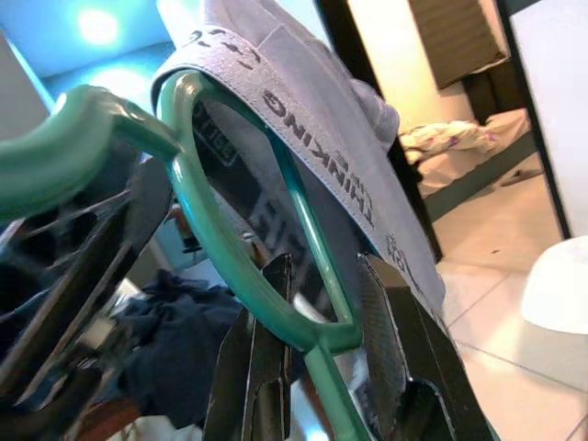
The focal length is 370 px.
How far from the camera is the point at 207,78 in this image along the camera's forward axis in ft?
0.363

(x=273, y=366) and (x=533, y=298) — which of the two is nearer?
(x=273, y=366)

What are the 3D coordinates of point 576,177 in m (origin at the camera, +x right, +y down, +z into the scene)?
(0.783, -0.107, 1.027)

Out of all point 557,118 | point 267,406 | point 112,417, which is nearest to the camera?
point 267,406

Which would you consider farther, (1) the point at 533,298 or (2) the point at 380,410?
(1) the point at 533,298

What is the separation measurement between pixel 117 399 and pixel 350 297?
29.00 inches

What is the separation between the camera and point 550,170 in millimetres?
1074

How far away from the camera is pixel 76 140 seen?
73 millimetres

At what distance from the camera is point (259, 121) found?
0.423 feet

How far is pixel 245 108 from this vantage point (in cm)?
12.2

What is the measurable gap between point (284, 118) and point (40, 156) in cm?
7.7

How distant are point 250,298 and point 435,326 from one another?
0.039m

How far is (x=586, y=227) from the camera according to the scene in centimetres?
106.7

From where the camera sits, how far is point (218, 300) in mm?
863

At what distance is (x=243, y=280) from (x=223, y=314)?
761mm

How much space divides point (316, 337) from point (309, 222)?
0.174 ft

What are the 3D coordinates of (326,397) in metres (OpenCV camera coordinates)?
(0.007, 0.037, 0.076)

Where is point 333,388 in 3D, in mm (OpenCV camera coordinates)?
(8, 35, 76)

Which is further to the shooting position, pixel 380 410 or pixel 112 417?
pixel 112 417

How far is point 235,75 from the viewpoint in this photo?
11.9cm

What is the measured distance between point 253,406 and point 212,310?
78.5 cm

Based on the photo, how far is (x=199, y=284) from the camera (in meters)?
0.913

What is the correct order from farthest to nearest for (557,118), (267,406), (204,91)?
(557,118) > (204,91) > (267,406)
